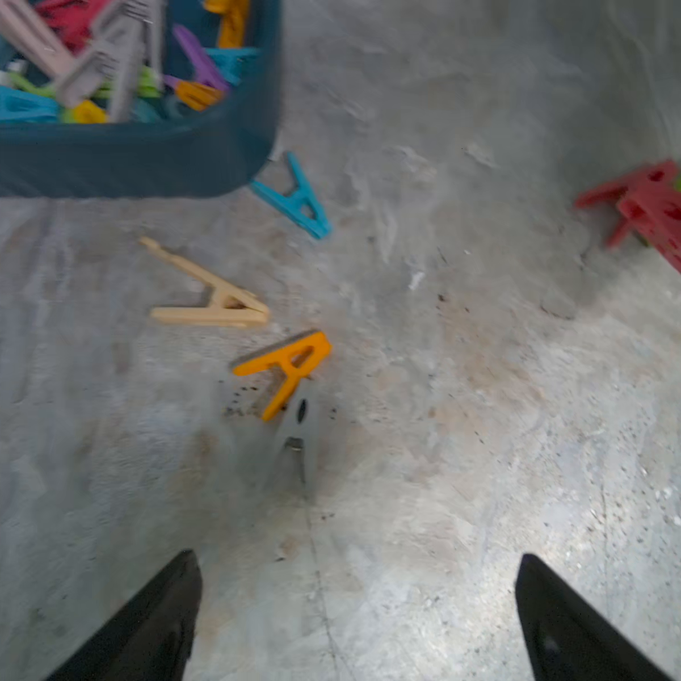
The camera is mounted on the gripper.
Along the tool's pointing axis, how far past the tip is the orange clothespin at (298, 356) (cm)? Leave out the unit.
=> 11.1
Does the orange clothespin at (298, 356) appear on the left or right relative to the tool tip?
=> left
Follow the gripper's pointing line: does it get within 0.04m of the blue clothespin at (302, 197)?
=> no
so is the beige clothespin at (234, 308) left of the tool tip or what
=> yes
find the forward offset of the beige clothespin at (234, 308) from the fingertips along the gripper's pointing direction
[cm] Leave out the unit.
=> 12.4
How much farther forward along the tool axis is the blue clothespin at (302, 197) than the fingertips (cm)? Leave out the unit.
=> 15.5
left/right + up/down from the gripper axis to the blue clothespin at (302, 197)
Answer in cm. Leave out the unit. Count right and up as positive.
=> (-3.0, 6.2)
